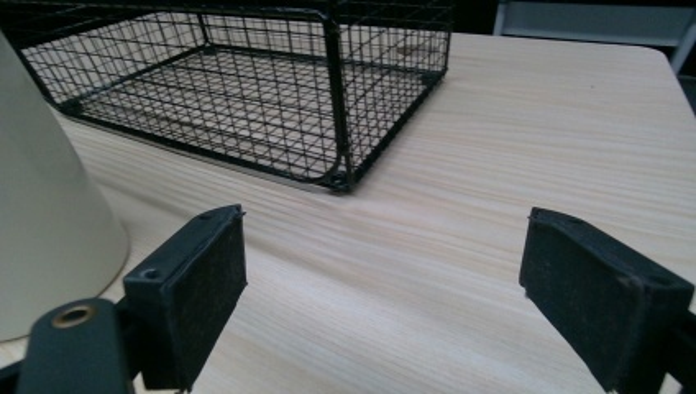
(1) From the camera, how far is the pale tumbler near (40, 204)? A rough figure will do.
Solution: 6 in
(2) From where this photo was taken, how far away is the wooden table near (527, 133)? A rough figure will do.
Solution: 10 in
(3) Judging from the image, how far is the pale tumbler near (40, 204) from the wooden table near (527, 133)? A rough figure will do.
Solution: 11 in
(4) Is it the case that the spot at pixel (271, 279) lies farther from the camera than the spot at pixel (509, 128)?
Solution: No
